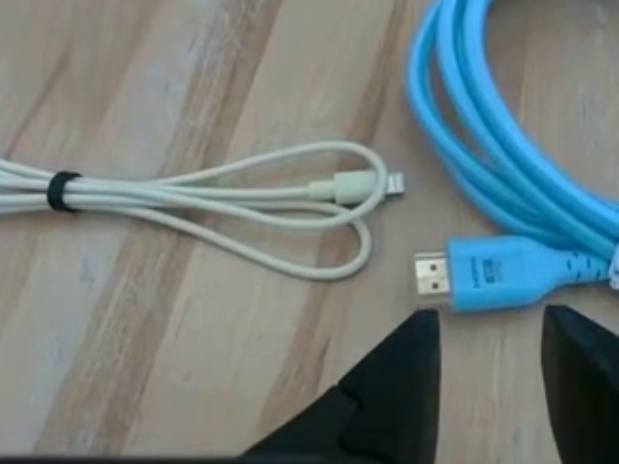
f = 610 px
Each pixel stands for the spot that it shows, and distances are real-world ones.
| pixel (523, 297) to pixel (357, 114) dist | 9 centimeters |
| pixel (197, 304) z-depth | 19 centimeters |
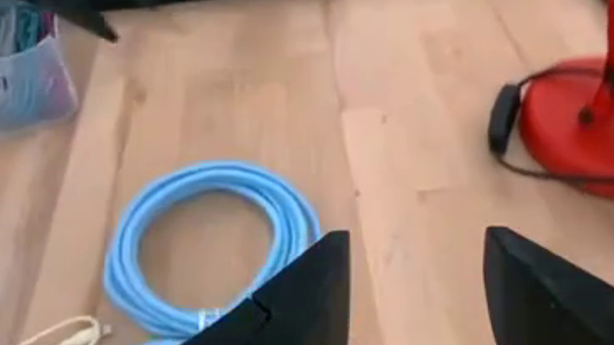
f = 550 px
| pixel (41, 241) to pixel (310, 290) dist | 41 centimeters |
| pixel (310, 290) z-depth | 8 centimeters |
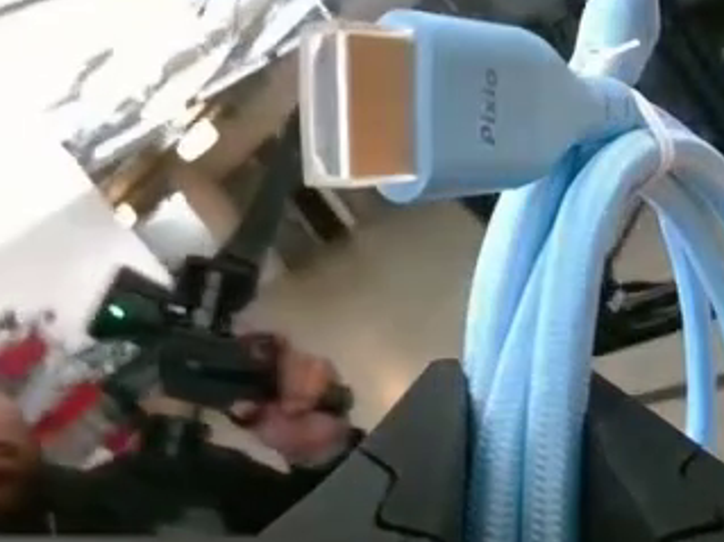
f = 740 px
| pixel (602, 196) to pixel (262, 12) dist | 494 centimeters |
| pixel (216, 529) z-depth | 59 centimeters |
